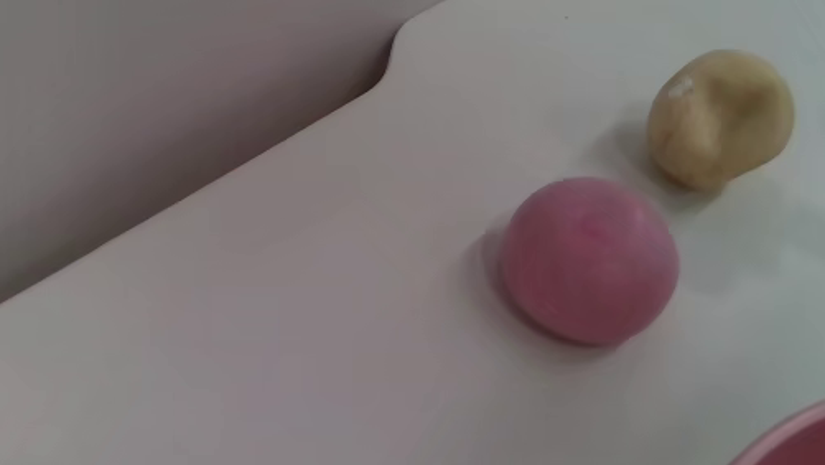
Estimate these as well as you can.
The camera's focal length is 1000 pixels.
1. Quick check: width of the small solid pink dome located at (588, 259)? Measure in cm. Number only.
6.4
